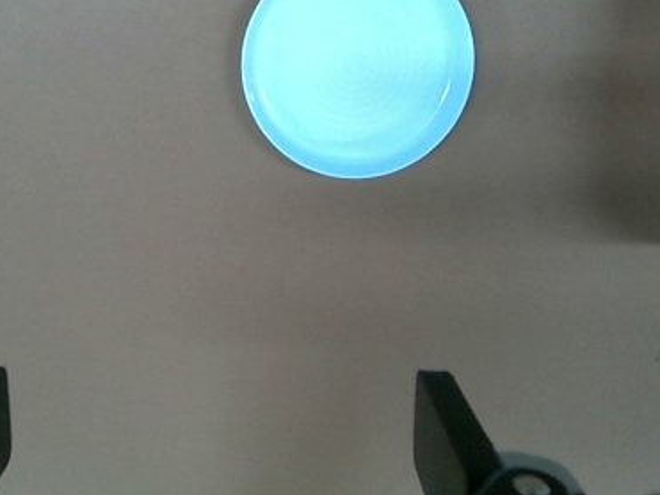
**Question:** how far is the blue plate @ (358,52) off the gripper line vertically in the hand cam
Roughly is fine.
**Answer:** up by 105 mm

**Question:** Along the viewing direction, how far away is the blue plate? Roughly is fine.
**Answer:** about 565 mm

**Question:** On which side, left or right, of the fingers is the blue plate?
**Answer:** right

